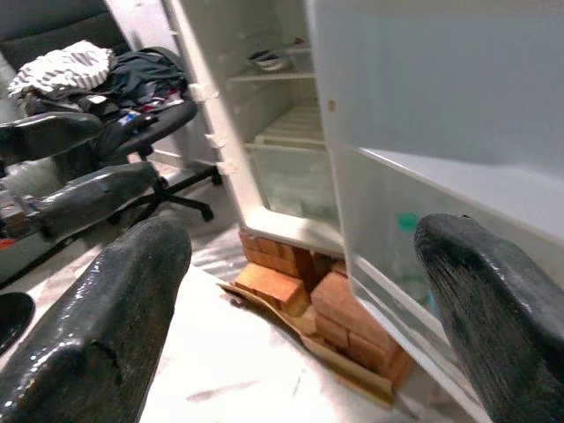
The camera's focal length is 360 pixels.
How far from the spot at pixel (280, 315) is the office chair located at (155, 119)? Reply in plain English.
The vector from the office chair located at (155, 119) to the spot at pixel (280, 315) has a length of 85.7 centimetres.

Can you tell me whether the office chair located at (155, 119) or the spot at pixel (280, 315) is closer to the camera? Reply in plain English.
The office chair located at (155, 119) and the spot at pixel (280, 315) differ in depth, and the closer of them is the spot at pixel (280, 315).

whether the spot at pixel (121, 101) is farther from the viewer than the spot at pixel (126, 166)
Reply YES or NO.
YES

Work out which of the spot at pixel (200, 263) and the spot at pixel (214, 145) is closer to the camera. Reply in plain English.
Of the spot at pixel (200, 263) and the spot at pixel (214, 145), the camera is closer to the spot at pixel (214, 145).

